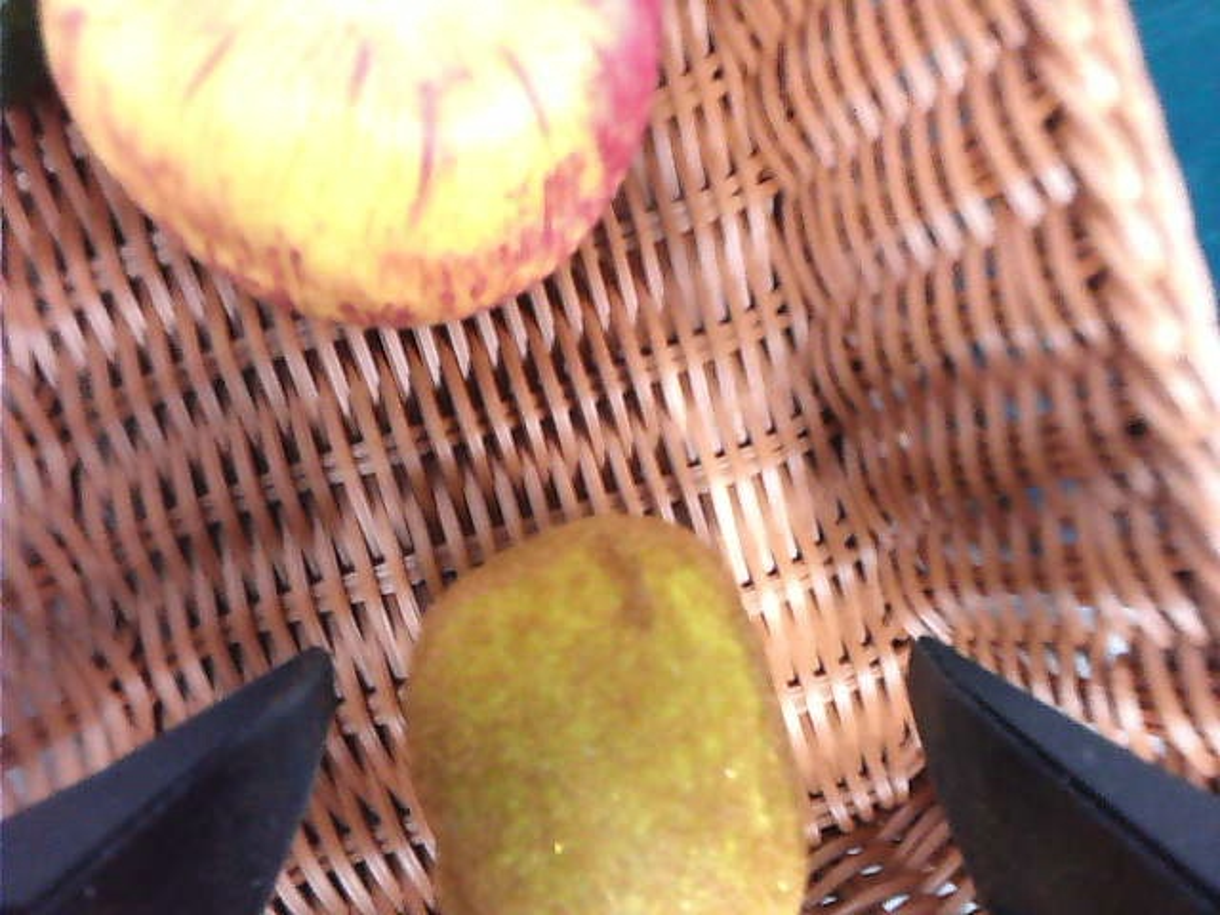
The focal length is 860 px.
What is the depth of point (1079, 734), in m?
0.09
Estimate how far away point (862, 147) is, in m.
0.14
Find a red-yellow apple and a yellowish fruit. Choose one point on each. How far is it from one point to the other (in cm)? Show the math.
Red-yellow apple: at (365, 134), depth ≈ 8.8 cm
Yellowish fruit: at (607, 732), depth ≈ 10.9 cm
Difference in the image plane ≈ 7.1 cm
Depth difference = 10.9 - 8.8 = 2.1 cm
Straight-line distance = √(difference in the image plane² + depth difference²) = √(7.1² + 2.1²) = 7.4 cm
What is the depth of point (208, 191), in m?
0.09
